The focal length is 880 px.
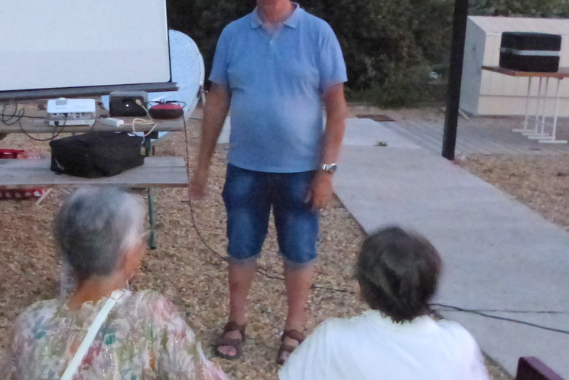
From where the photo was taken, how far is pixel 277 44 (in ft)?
9.91

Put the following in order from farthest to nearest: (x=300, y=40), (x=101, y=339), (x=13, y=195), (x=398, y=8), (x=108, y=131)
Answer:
(x=398, y=8) → (x=13, y=195) → (x=108, y=131) → (x=300, y=40) → (x=101, y=339)

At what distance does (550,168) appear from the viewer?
7.23 meters

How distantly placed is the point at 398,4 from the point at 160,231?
7.36 meters

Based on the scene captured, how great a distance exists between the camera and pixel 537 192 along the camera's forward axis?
6411 mm

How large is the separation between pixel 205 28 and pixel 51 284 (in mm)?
7948

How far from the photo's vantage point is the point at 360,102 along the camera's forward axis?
11.2 metres

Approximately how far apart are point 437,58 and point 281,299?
880cm

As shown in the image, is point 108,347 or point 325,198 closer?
point 108,347

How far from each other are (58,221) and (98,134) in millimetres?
1947

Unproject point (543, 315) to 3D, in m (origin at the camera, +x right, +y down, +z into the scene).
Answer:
(1.14, 0.56, 4.01)

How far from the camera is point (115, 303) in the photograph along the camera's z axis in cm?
174

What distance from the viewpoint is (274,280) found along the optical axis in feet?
14.2

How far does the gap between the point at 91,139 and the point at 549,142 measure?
18.9ft

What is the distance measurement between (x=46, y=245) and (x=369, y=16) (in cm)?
759

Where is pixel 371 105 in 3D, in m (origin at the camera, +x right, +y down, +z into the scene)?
(1.04, -1.02, 10.89)

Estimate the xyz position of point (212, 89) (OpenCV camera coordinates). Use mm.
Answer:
(-263, -365, 3197)

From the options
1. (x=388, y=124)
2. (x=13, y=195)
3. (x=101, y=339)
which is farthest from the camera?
(x=388, y=124)

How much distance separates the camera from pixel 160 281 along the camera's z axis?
4284 mm

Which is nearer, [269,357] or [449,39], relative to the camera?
[269,357]

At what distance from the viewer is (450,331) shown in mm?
1788

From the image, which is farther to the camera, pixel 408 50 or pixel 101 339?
pixel 408 50

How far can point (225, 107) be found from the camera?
3236mm
